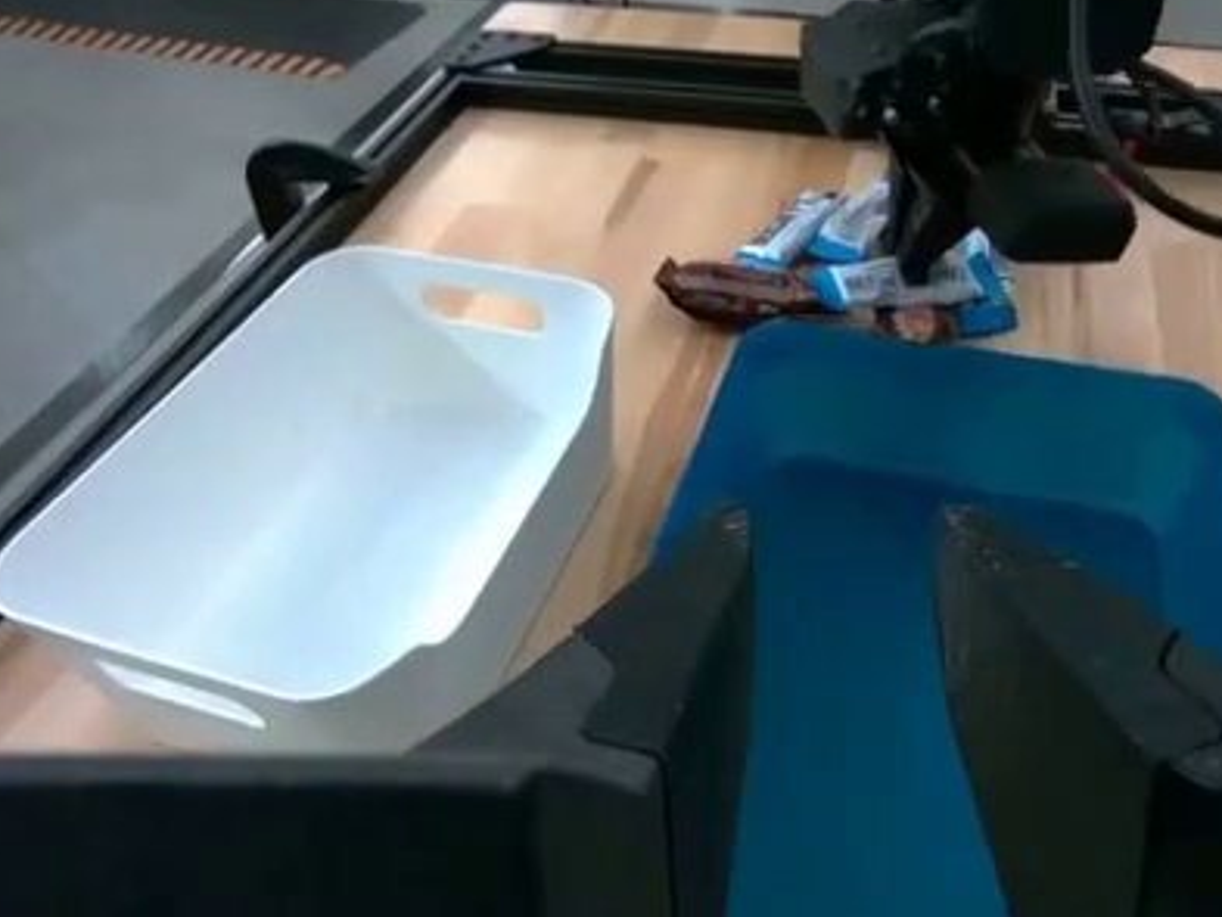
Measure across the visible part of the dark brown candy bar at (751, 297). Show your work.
True size ≈ 8.3 cm
Opposite edges: (658, 285), (825, 308)
Size in the image = √((825 - 658)² + (308 - 285)²) = 169 px
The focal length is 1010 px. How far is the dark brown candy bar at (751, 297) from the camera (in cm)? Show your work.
Distance from the camera = focal length × true size / size in the image = 1010 × 8.3 / 169 = 49.6 cm
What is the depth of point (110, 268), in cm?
207.8
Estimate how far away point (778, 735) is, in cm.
34.2
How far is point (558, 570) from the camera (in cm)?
39.1
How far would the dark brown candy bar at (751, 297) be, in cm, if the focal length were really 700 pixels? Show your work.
Distance from the camera = focal length × true size / size in the image = 700 × 8.3 / 169 = 34.4 cm
